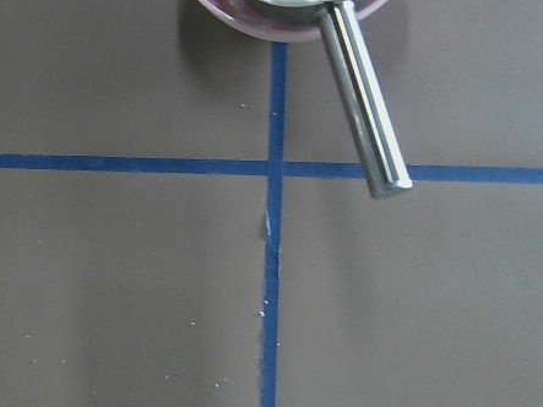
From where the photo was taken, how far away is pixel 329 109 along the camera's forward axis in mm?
377

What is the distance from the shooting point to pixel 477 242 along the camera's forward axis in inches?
14.73

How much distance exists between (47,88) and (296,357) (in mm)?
246

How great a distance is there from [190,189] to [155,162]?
0.099 feet

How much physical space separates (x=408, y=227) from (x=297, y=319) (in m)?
0.094

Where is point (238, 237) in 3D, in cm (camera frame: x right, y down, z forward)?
(-2.2, 2.2, 37.4)

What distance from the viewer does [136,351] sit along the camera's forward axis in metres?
0.371

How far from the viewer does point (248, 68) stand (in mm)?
378

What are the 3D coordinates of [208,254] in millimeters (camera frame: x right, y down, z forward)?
(-41, 34, 374)

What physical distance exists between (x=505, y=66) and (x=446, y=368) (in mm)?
197

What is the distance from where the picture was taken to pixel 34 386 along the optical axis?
0.370 metres

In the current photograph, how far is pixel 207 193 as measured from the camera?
0.375 meters

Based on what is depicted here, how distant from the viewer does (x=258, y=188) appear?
14.77 inches

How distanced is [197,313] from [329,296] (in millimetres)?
87

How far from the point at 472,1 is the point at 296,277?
0.212 meters

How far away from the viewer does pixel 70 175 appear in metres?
0.375

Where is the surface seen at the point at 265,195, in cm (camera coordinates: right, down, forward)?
(-0.4, -0.5, 37.5)

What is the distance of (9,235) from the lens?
0.374 meters
